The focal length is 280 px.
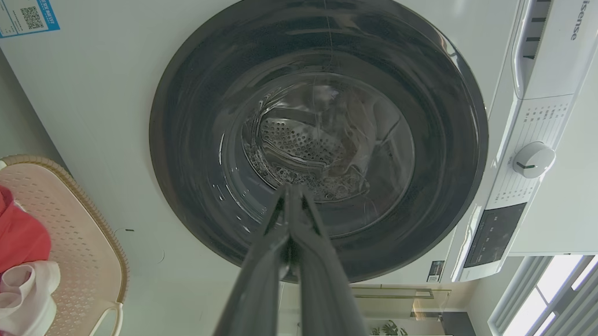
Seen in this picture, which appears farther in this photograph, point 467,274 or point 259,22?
point 467,274

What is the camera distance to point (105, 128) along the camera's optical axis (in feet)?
1.352

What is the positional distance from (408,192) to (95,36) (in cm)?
48.4

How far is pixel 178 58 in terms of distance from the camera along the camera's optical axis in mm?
359

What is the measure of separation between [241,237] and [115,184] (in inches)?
9.08

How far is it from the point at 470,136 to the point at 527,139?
0.106m

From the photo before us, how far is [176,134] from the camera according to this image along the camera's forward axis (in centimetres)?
37.9

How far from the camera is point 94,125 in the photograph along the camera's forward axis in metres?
0.412

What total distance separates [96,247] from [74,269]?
5.6 cm

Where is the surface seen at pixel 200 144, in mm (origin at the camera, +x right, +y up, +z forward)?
(-137, 32, 393)

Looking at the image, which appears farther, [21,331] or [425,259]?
[425,259]

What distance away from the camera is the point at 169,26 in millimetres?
348

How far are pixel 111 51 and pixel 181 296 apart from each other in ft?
1.656

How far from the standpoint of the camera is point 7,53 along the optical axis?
36.8cm

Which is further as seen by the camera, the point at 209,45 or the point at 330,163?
the point at 330,163

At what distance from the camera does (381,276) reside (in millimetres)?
503

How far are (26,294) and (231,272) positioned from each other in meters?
0.313

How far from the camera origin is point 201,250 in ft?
1.717

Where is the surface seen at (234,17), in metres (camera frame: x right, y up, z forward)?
(-0.075, 0.177, 0.336)

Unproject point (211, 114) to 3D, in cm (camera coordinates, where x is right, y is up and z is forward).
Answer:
(-11.5, 7.0, 37.2)

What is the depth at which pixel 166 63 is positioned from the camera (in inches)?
14.46
